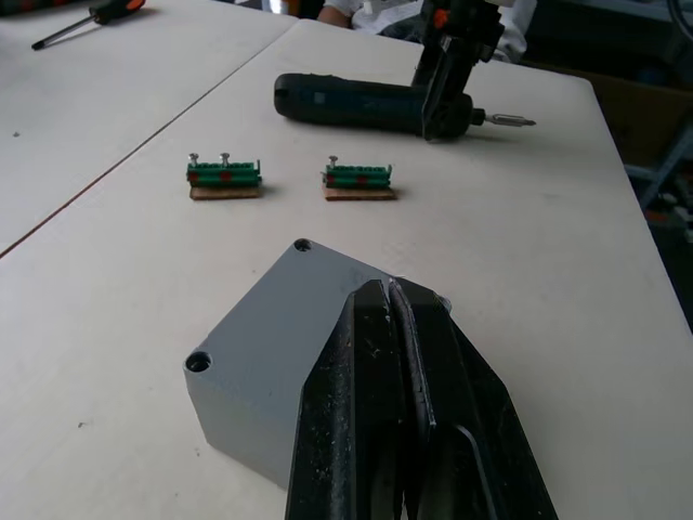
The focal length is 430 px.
Question: How far away does the point at (309, 237) sit from the point where this was shot in cm? Answer in JSON.
Answer: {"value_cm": 26.8}

Question: closer one? the point at (306, 400) / the lid @ (276, 319)
Answer in JSON.
Answer: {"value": "point at (306, 400)"}

Question: Distance, the point at (390, 167) to the lid @ (276, 319) in cm? Answer in JSON.
Answer: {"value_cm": 18.2}

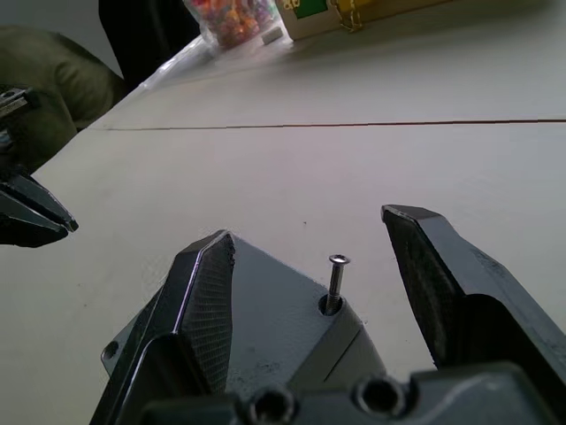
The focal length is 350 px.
Question: How far away does the box @ (283, 336) sit from the point where this was shot in cm? Answer in JSON.
Answer: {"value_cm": 10.3}

Question: closer one? the point at (181, 302) / the screw @ (337, 282)
Answer in JSON.
Answer: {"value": "point at (181, 302)"}

Question: Distance, the box @ (283, 336) to the point at (181, 302) in cm? Answer in JSON.
Answer: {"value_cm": 4.5}

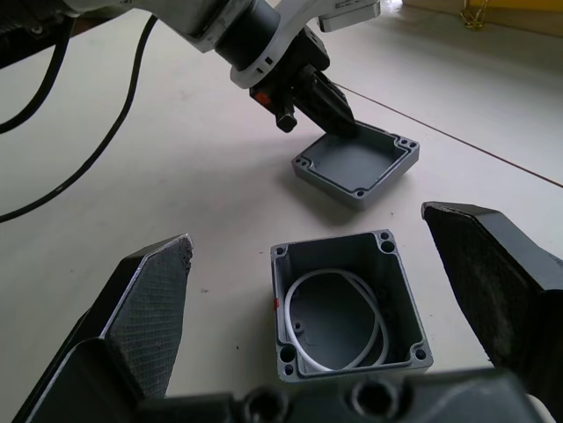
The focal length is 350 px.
Question: How far away does the box @ (347, 305) sit from the point where this was shot in cm? Answer in JSON.
Answer: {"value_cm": 20.1}

Question: closer one? the point at (507, 335) / the point at (385, 133)
Answer in JSON.
Answer: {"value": "point at (507, 335)"}

Question: Distance, the box @ (347, 305) to the point at (507, 335) in cm? Answer in JSON.
Answer: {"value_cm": 13.8}

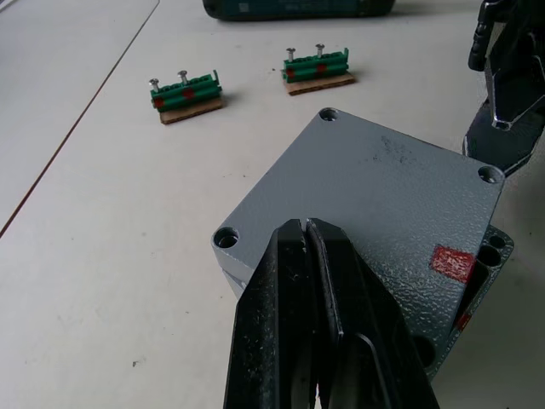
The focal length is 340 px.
Question: How far away does the point at (501, 58) sit from the point where this was shot in cm? Answer in JSON.
Answer: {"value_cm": 14.7}

Question: closer one? the point at (399, 153) / the point at (160, 245)
Answer in JSON.
Answer: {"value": "point at (399, 153)"}

Question: Distance, the lid @ (375, 200) to the point at (135, 57) in cm? Answer in JSON.
Answer: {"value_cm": 25.7}

